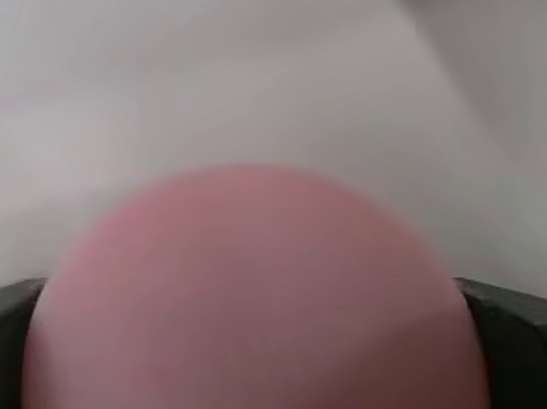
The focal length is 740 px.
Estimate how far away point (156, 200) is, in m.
0.095
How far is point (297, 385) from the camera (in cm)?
8.1
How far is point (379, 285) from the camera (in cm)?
8.7
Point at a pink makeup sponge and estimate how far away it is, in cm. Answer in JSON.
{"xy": [254, 404], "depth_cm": 8.0}
